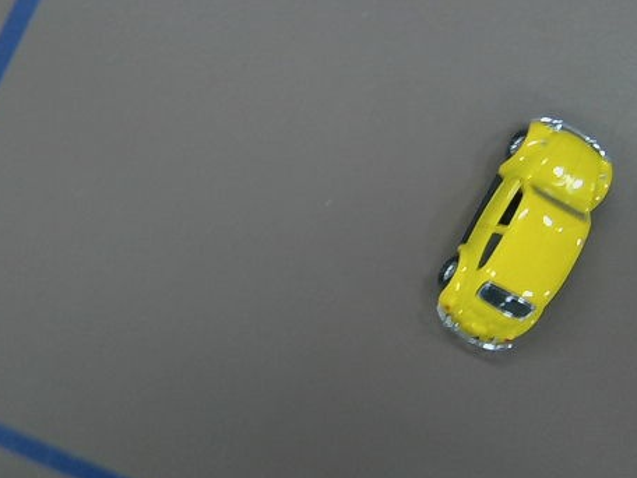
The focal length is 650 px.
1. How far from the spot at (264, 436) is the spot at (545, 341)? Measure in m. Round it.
Approx. 0.15 m.
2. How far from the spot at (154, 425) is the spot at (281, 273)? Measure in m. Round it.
Approx. 0.10 m.
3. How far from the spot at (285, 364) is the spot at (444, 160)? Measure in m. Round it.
Approx. 0.13 m.
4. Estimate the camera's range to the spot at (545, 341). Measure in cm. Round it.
Approx. 34 cm.
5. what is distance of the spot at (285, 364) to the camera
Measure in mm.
Approx. 326 mm.
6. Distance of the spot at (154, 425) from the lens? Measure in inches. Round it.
Approx. 13 in.
